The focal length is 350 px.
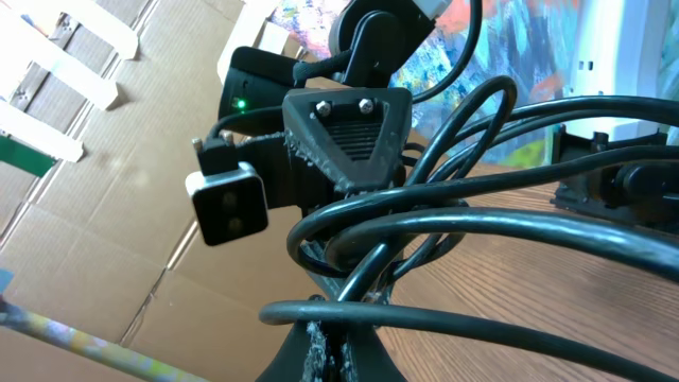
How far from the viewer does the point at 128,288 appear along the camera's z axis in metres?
0.772

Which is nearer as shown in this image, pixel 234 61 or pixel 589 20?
pixel 234 61

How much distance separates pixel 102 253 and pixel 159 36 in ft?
1.577

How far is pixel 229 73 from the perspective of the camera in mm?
258

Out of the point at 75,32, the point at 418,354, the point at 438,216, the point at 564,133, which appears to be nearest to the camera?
the point at 438,216

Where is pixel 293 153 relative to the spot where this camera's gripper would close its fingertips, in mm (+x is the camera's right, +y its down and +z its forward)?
(-26, -55, 100)

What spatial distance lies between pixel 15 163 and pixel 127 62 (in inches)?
11.90

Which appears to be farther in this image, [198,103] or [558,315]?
[198,103]

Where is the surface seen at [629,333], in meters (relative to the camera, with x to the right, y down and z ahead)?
(0.309, 0.152, 0.365)

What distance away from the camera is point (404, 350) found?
64.0cm

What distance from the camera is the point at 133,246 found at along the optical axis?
761 mm

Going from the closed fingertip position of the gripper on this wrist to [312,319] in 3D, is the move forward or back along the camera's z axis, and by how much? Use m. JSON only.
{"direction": "back", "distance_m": 0.018}

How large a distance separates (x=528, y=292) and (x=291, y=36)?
68.1 cm

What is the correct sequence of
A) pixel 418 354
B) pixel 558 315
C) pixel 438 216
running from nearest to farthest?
1. pixel 438 216
2. pixel 558 315
3. pixel 418 354

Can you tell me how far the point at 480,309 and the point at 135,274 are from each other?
719 mm

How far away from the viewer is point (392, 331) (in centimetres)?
70.1

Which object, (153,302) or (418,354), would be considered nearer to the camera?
(418,354)

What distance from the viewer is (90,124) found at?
706mm

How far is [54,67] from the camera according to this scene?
0.676m

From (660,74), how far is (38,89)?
3.151ft

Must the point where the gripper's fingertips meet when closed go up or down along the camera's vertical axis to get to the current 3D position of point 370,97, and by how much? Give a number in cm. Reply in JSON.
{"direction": "up", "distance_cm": 8.0}

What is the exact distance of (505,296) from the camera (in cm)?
52.0

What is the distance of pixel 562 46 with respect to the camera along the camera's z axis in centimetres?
95.4

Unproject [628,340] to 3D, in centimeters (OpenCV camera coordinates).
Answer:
(30.6, 15.8, 36.3)

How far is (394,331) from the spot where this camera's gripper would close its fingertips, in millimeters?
658

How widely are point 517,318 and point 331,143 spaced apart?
0.467 m

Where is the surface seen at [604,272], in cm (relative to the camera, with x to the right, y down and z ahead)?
(32.3, 9.9, 41.8)
